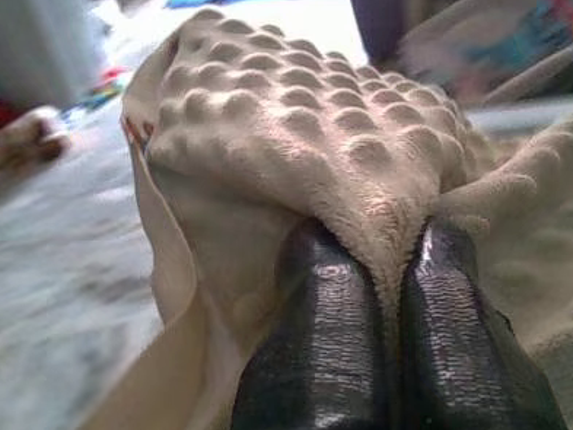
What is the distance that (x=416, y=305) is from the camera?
67 mm

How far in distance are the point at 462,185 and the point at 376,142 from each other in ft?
0.078

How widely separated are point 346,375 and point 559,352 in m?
0.047

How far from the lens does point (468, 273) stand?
0.072m

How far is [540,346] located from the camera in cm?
9.2

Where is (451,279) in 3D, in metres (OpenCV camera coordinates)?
(0.020, 0.008, 0.069)

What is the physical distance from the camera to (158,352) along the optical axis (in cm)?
11.6

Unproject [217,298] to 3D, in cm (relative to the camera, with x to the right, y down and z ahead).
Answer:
(-1.3, 1.6, 11.5)

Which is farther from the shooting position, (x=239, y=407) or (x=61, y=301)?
(x=61, y=301)

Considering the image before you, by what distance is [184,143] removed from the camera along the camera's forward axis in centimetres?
12.7

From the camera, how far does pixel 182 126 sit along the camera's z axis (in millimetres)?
134

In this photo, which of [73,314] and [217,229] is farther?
[73,314]

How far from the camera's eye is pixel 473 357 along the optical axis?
6.0cm

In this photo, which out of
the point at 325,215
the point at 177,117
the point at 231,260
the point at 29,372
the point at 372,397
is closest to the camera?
the point at 372,397

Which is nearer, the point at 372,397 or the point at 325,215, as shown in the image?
the point at 372,397

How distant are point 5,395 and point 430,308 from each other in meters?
1.137

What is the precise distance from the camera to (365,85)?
143 millimetres

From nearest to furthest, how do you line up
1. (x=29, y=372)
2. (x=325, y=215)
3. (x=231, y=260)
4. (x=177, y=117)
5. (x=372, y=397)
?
(x=372, y=397)
(x=325, y=215)
(x=231, y=260)
(x=177, y=117)
(x=29, y=372)

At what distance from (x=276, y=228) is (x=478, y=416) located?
0.172 ft

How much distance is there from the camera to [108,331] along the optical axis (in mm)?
1109

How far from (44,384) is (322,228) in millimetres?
1093

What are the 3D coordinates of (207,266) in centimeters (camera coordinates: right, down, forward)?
(-1.5, 1.0, 11.5)
